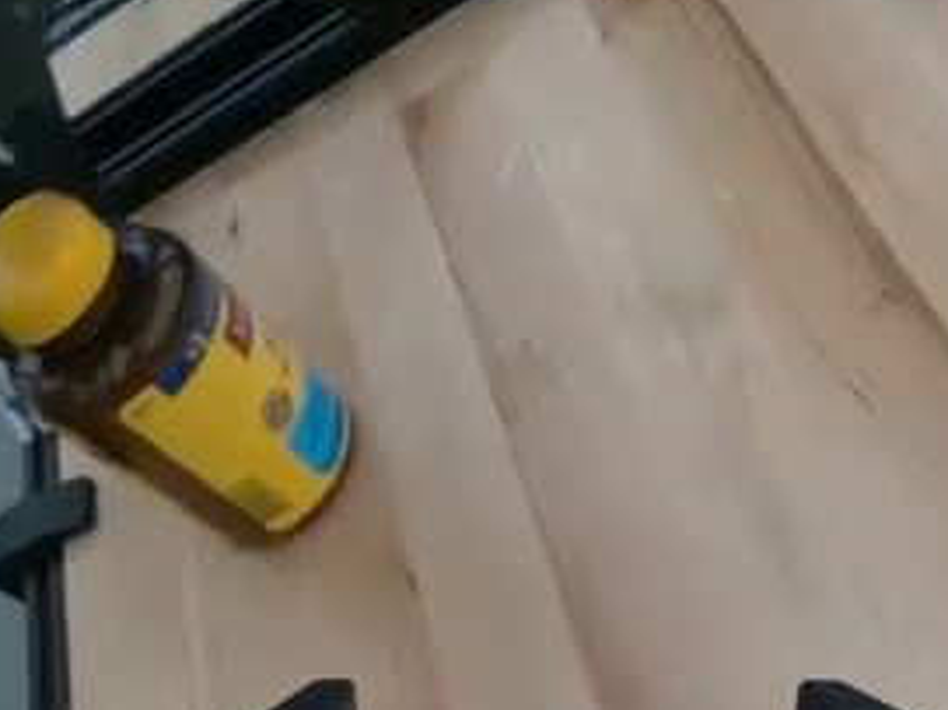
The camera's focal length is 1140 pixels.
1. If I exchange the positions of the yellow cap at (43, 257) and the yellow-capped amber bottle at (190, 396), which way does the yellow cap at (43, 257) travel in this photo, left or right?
Right.
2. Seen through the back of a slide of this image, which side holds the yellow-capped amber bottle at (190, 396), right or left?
Right.
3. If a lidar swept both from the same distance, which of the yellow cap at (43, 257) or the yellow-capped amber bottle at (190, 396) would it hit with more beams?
The yellow-capped amber bottle.
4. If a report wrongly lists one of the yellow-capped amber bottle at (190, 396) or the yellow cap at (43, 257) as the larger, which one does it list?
The yellow cap.
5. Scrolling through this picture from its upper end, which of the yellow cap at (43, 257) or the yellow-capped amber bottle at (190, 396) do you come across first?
The yellow cap.
